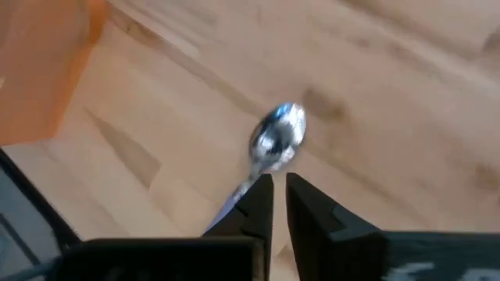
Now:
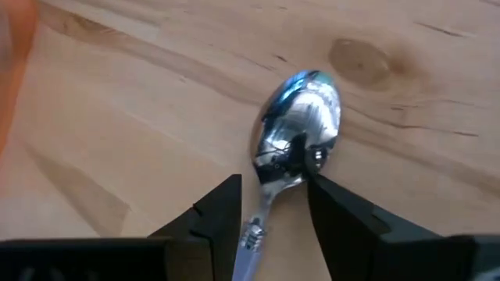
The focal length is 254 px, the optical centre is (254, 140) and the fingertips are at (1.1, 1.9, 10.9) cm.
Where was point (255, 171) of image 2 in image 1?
[250, 156]
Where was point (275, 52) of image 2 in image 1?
[271, 86]
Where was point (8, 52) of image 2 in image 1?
[85, 37]
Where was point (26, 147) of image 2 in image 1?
[86, 110]
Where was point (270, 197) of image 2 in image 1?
[256, 171]
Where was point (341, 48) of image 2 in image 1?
[310, 94]
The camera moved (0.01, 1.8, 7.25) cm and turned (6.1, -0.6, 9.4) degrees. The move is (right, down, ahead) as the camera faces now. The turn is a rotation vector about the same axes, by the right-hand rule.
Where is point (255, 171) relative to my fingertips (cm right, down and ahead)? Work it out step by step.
In image 1: (250, 156)
Lens distortion: small
With the camera's turn undone = (250, 156) rotated by (-6.1, 0.6, -9.4) degrees = (258, 184)
Disparity in y = 184 - 171 = 13 px
Pixels from centre = 184 - 140 = 44 px
Depth = (focal length * move down - pixels from centre * move ahead) / disparity = (254 * 1.8 - 44 * 7.25) / 13 = (457.2 - 319) / 13 = 138.2 / 13 = 10.6 cm
Right of the camera = (x - centre x) * depth / focal length = (255 - 254) * 10.6 / 254 = 0.0 cm
Down from the camera = (y - centre y) * depth / focal length = (171 - 140) * 10.6 / 254 = 1.3 cm
From the fingertips = (right, down, depth) - fingertips = (0.0, 1.3, 10.6) - (1.1, 1.9, 10.9) = (-1.1, -0.6, -0.3) cm
Between the fingers? yes
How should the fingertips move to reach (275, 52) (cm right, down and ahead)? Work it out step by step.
In image 1: (271, 86)
Lens distortion: small
With the camera's turn undone = (271, 86) rotated by (-6.1, 0.6, -9.4) degrees = (267, 111)
Disparity in y = 111 - 52 = 59 px
Pixels from centre = 111 - 140 = -29 px
Depth = (focal length * move down - pixels from centre * move ahead) / disparity = (254 * 1.8 - (-29) * 7.25) / 59 = (457.2 - (-210.25)) / 59 = 667.45 / 59 = 11.3 cm
Right of the camera = (x - centre x) * depth / focal length = (275 - 254) * 11.3 / 254 = 0.9 cm
Down from the camera = (y - centre y) * depth / focal length = (52 - 140) * 11.3 / 254 = -3.9 cm
From the fingertips = (right, down, depth) - fingertips = (0.9, -3.9, 11.3) - (1.1, 1.9, 10.9) = (-0.2, -5.8, 0.4) cm
Between the fingers? no
